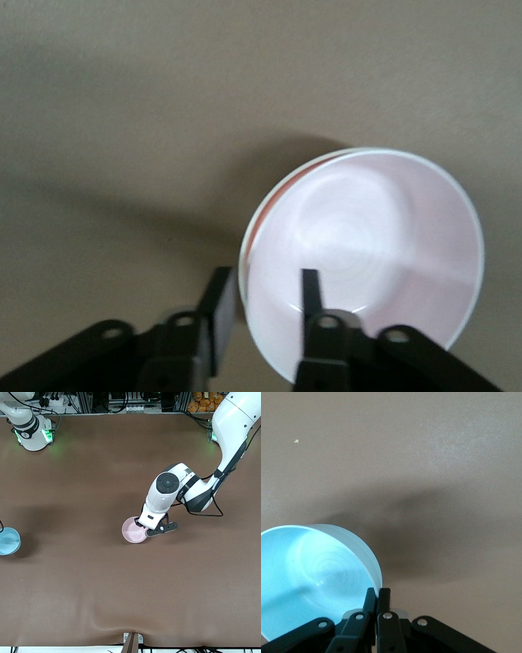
Query: left/right distance from the fingertips to the pink bowl located at [371, 235]
A: right: 5.2 cm
B: left: 5.2 cm
Result: A
Query: Robot self-check: advance 7 cm in gripper direction; still short of the pink bowl located at [371, 235]?
A: No
B: Yes
Result: A
